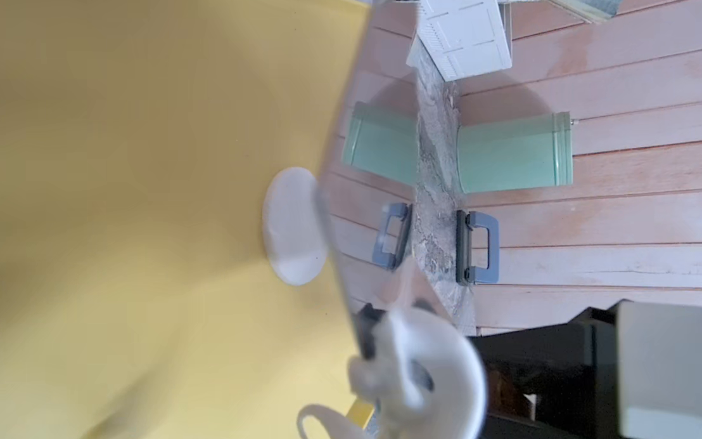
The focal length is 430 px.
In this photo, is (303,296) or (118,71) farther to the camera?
(303,296)

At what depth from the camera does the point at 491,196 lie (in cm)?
78.3

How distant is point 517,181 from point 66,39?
0.643m

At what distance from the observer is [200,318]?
0.585ft

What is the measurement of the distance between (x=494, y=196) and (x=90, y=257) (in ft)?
2.399

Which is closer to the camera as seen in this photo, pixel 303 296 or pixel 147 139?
pixel 147 139

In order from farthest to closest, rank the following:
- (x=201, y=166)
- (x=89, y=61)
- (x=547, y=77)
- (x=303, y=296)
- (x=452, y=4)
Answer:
(x=547, y=77)
(x=452, y=4)
(x=303, y=296)
(x=201, y=166)
(x=89, y=61)

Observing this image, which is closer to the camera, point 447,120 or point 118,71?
point 118,71

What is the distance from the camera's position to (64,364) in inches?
4.98

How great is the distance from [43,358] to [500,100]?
0.754 metres

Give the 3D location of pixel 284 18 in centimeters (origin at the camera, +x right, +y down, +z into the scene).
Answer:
(-3.9, -10.8, 24.5)

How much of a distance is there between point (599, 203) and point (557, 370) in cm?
61.8

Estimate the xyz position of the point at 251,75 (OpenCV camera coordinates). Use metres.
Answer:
(-0.052, -0.069, 0.216)

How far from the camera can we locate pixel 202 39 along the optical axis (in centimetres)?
18.6

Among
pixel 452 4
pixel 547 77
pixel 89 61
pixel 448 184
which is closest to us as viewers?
pixel 89 61

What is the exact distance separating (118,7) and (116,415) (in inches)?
5.32

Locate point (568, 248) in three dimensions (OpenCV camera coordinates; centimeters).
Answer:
(36.5, 4.6, 75.1)

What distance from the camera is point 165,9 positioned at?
0.167 metres

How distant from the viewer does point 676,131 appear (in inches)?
26.28

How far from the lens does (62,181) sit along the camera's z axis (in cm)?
12.8

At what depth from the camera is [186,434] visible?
16.9 cm

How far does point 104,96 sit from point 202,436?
5.24 inches

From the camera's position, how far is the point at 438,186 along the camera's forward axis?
22.56 inches
